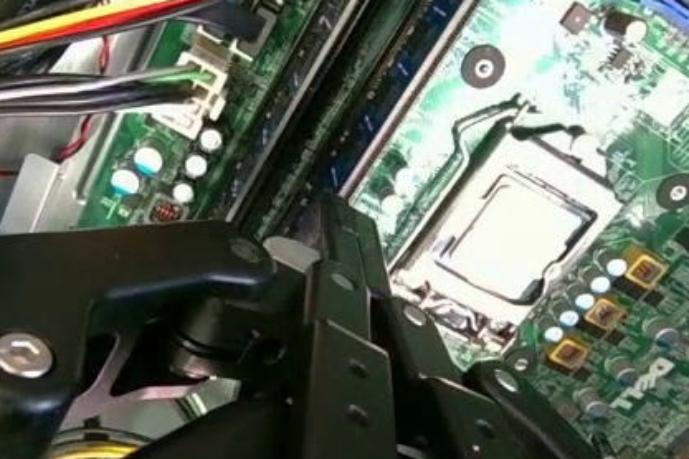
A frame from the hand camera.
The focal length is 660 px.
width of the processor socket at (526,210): 5.8 cm.
